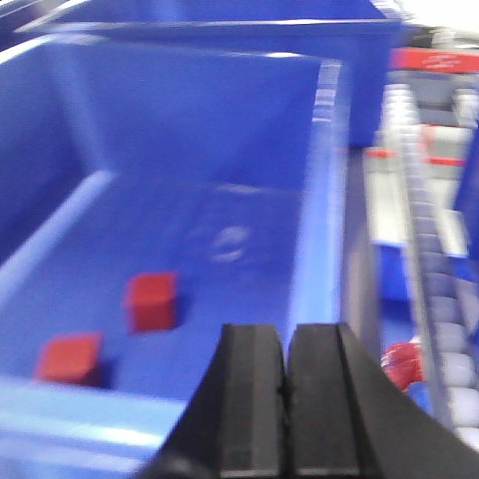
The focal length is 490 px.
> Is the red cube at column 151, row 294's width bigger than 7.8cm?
No
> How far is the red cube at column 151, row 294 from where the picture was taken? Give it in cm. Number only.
41.4
